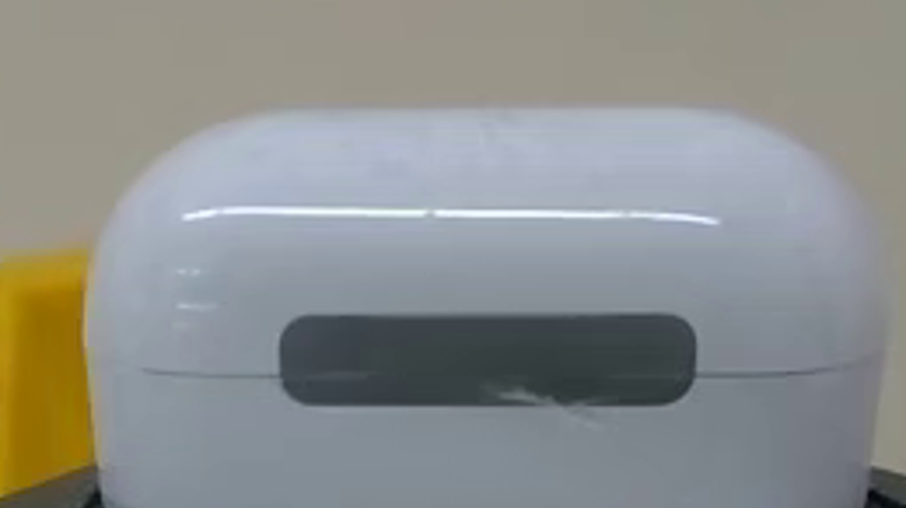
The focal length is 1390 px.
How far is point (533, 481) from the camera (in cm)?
8.3
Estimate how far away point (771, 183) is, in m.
0.080
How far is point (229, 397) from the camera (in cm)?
8.3
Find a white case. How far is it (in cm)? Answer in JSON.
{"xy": [484, 404], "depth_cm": 8.2}
